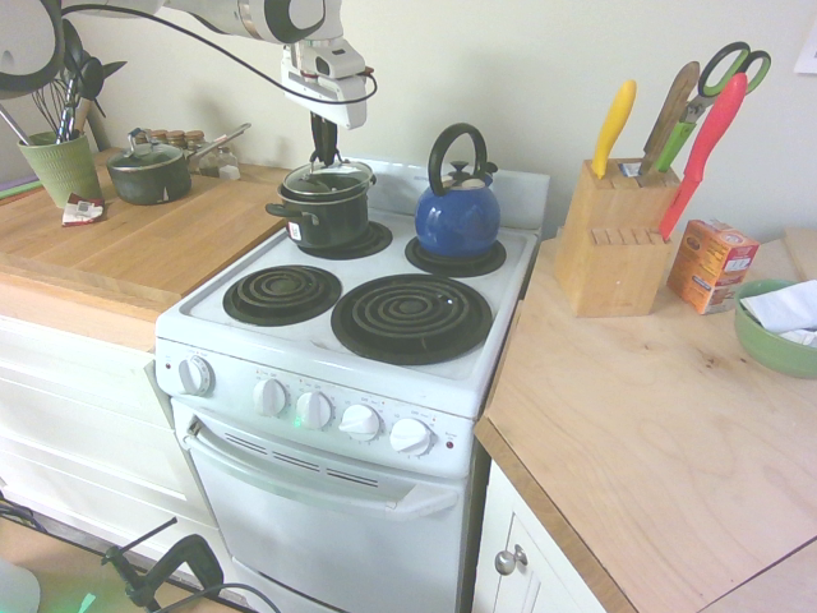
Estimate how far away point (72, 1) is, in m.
0.452
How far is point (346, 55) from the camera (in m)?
0.748
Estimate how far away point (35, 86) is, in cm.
37.7
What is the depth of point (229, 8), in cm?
65.8
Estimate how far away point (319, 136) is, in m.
0.870
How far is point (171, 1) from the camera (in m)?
0.625
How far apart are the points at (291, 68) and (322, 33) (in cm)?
11.9
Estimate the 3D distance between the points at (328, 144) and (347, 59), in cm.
16.2
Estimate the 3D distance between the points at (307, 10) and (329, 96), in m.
0.141
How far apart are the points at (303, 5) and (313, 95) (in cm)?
17.2
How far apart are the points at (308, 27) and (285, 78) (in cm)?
20.2
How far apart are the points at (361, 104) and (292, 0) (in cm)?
17.4
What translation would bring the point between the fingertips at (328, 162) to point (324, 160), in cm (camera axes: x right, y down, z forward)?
-0.4, 0.0, -1.6
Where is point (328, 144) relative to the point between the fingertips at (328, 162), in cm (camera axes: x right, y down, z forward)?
0.6, -2.0, -4.0
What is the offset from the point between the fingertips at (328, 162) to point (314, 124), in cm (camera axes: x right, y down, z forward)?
-1.8, -5.5, -4.4
